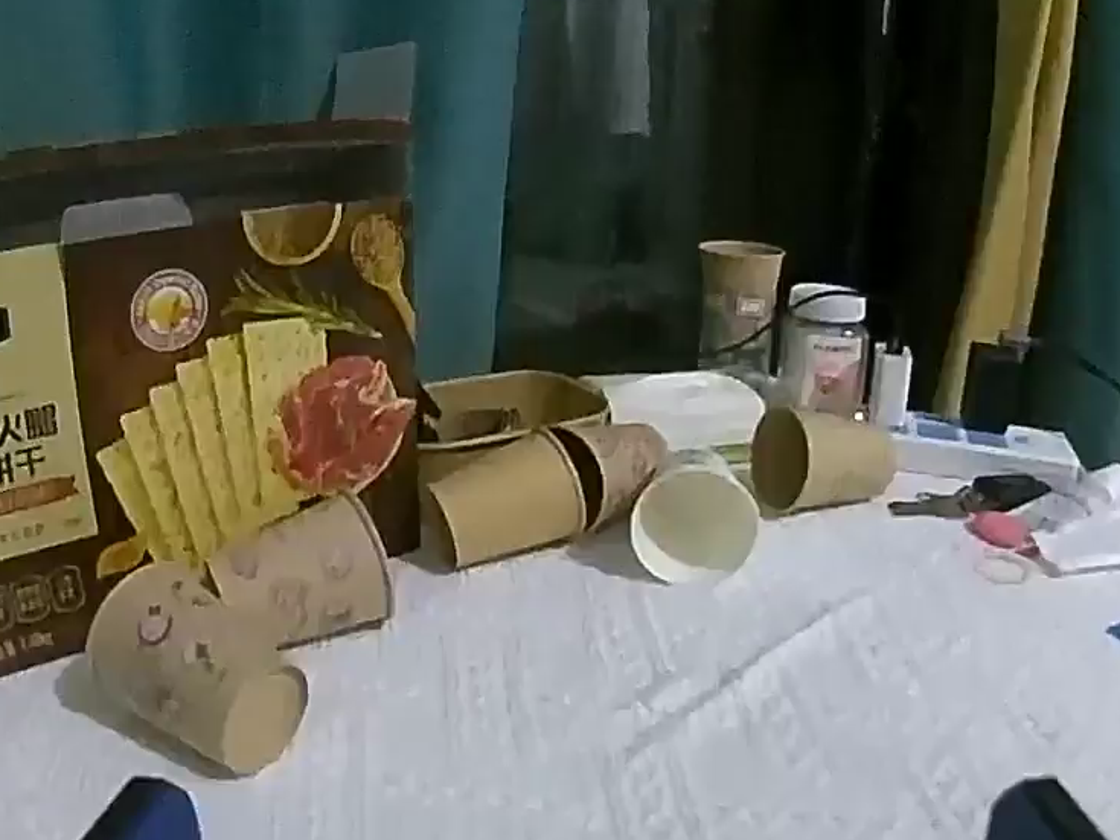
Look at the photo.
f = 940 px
Query: If you convert top-origin pixel y to y-up coordinates using y' = height - y, which has the smaller y', the white-lined cup at 691,520 or the jar?
Result: the white-lined cup
Query: If I add a logo on one half, which half keeps it off the part of the cracker box at 113,404, right or left?
Result: right
Query: If fog creeps into the image from the bottom edge, which of the white-lined cup at 691,520 or the upright cup at 741,298 is swallowed first?
Result: the white-lined cup
